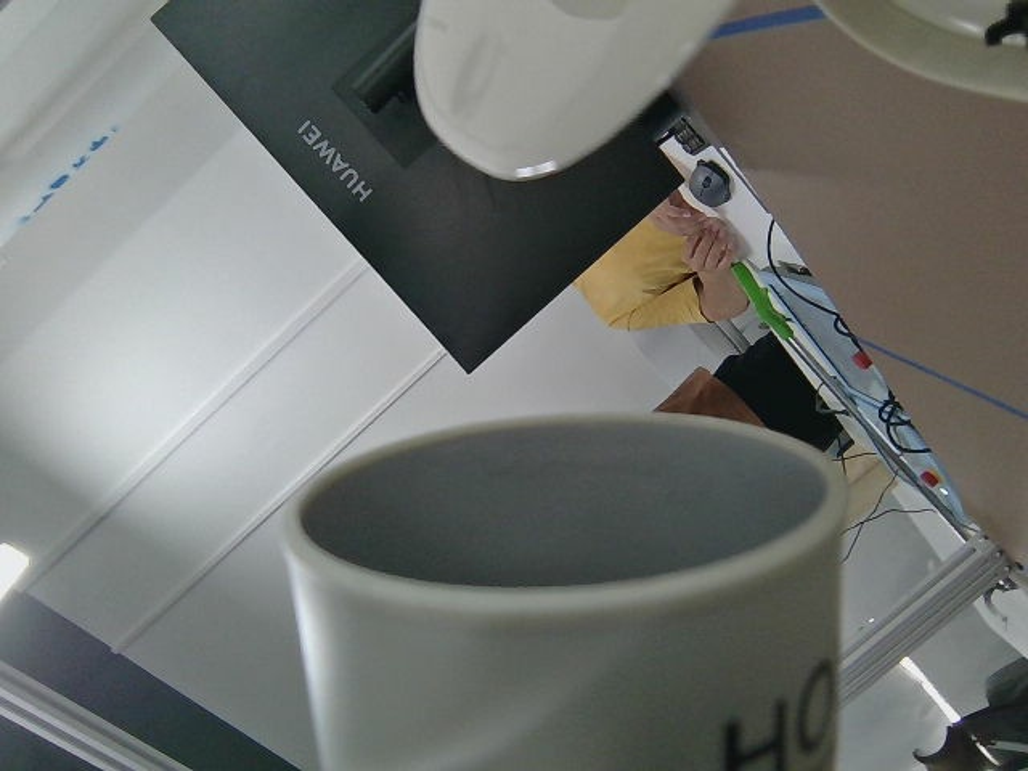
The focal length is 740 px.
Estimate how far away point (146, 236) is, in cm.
244.1
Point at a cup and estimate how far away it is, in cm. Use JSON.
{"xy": [590, 593], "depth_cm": 8.1}
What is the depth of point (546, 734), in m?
0.081
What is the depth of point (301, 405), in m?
2.721
